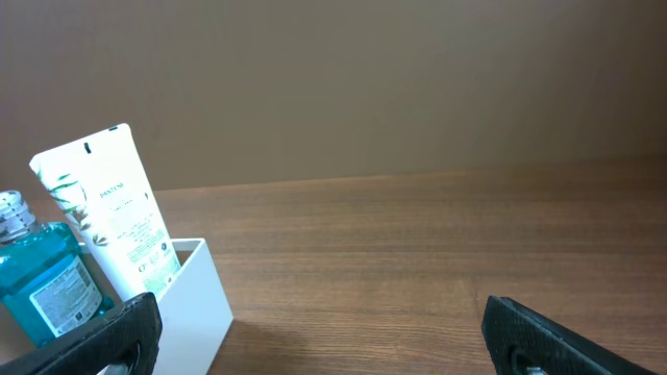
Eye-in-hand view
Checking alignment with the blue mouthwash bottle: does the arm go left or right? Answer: left
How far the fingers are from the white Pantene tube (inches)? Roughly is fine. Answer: ~9 inches
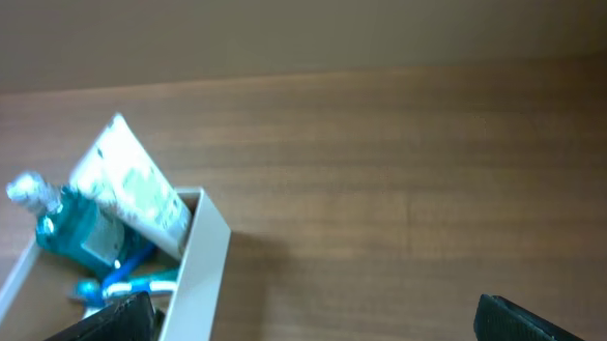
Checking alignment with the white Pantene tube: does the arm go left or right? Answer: left
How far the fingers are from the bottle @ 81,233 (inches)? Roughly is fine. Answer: ~15 inches
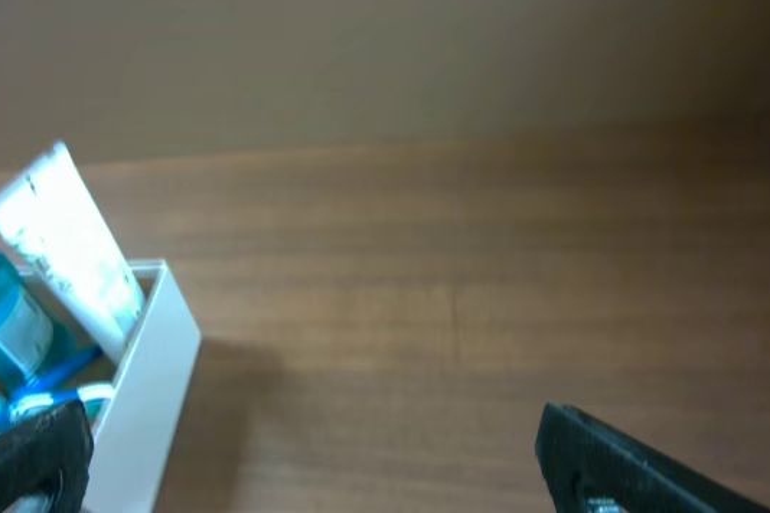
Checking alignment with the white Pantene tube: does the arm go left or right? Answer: left
